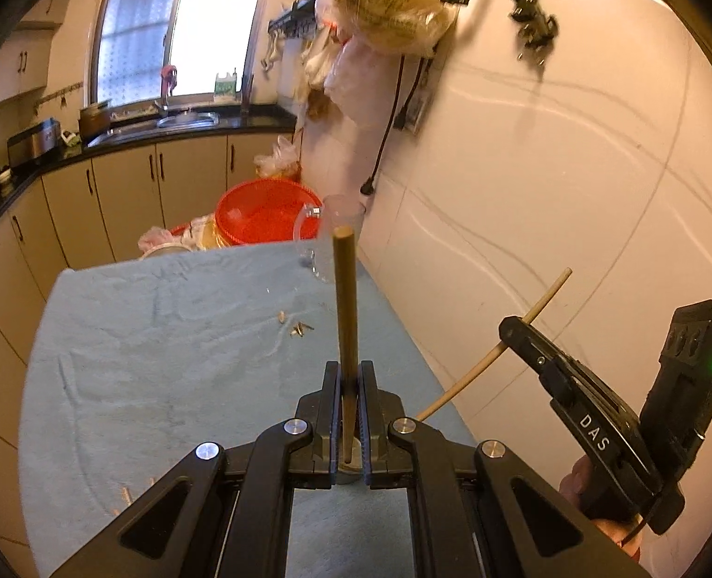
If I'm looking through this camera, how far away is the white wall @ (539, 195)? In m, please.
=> I'd say 0.345 metres.
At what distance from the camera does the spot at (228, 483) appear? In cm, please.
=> Depth: 5.9 centimetres.
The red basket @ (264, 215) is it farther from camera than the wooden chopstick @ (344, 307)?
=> yes
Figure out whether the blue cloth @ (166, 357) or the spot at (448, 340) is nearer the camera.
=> The blue cloth @ (166, 357), I think.
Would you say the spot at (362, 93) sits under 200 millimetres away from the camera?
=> no
